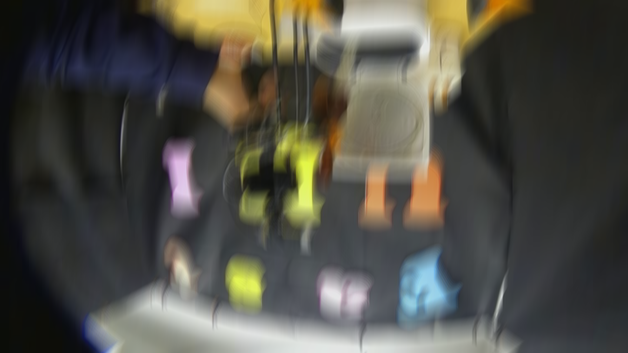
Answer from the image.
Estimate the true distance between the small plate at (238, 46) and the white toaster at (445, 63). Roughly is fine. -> 61 cm.
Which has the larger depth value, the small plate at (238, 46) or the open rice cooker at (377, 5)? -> The small plate.
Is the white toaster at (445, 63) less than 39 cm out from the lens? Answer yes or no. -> No.
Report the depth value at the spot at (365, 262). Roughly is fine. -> 100 cm.
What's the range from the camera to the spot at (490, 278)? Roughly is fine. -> 86 cm.
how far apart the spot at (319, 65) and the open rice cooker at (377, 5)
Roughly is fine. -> 69 cm.
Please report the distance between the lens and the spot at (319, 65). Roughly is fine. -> 88 cm.
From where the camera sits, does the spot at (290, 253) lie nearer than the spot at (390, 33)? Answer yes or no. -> No.
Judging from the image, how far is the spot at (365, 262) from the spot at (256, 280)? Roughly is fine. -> 51 cm.
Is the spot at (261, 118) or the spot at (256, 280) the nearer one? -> The spot at (261, 118).
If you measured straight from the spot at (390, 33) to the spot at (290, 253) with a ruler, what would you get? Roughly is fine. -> 99 cm.
